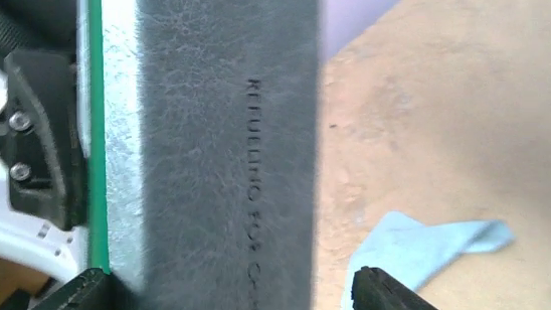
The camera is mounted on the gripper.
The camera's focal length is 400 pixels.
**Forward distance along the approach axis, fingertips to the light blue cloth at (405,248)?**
232 mm

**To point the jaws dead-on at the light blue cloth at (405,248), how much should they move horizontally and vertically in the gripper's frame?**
Right by 164 mm, then down by 178 mm

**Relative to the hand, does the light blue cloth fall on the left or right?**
Right

